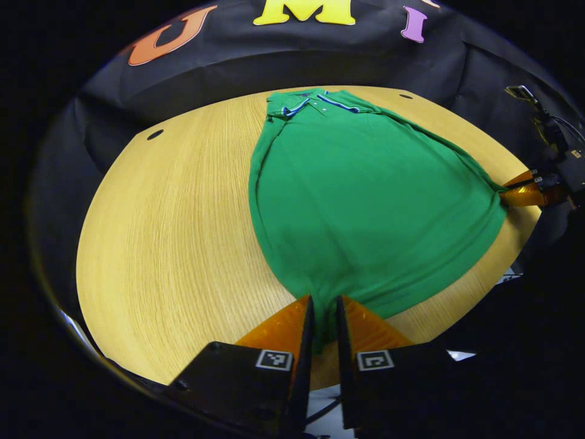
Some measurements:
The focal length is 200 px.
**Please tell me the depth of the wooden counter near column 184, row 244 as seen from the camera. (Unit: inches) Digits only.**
6.8

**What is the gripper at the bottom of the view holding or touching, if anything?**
The edge of a green cloth.

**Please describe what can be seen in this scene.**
A green piece of cloth with a light and dark drawstring is spread out on a light wood-grain table. Orange-and-black gripper fingers reach in from the bottom edge, and another orange-and-black gripper is at the right. Behind the table is a dark covering with large colorful letters on it.

